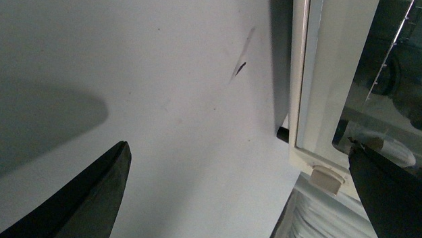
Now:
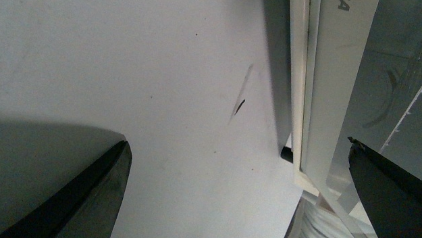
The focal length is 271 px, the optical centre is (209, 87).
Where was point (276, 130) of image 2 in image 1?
[273, 106]
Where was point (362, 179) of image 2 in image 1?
on the gripper
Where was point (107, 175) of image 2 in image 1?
on the gripper
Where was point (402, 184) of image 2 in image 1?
on the gripper
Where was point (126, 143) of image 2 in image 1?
on the gripper
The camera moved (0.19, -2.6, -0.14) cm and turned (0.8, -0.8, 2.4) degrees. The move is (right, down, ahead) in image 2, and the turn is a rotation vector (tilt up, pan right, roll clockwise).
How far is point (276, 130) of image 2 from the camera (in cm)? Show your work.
Same point in image 1: (273, 106)
Lens distortion: small
With the camera's turn undone = (273, 106) rotated by (-0.8, 0.8, -2.4) degrees = (278, 107)
Parallax in y = 107 - 130 = -23 px
Pixels from centre = 107 - 87 = 20 px
Depth = (focal length * move down - pixels from centre * move ahead) / parallax = (271 * (-2.6) - 20 * (-0.14)) / (-23) = (-704.6 - (-2.8)) / (-23) = -701.8 / (-23) = 30.5 cm
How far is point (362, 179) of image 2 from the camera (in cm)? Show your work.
Same point in image 1: it moves with the camera, so can't triangulate
Depth by eye ≈ 9.2 cm
